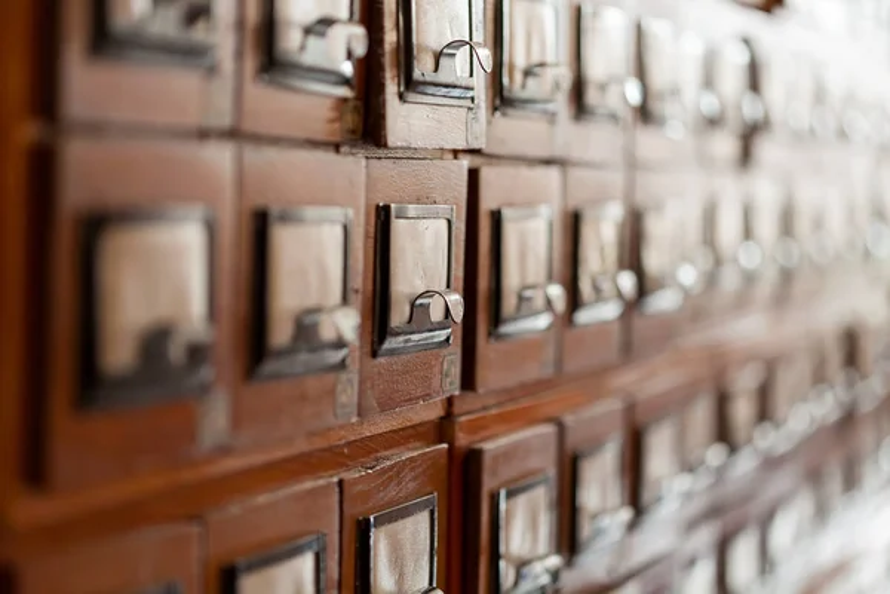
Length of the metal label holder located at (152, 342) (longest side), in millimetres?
73
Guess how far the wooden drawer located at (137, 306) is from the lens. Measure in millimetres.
640
